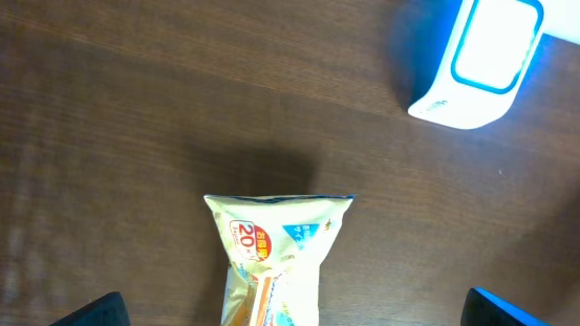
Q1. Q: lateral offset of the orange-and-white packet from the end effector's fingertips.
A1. Left 12 millimetres

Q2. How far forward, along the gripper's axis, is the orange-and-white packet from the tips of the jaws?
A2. About 131 millimetres

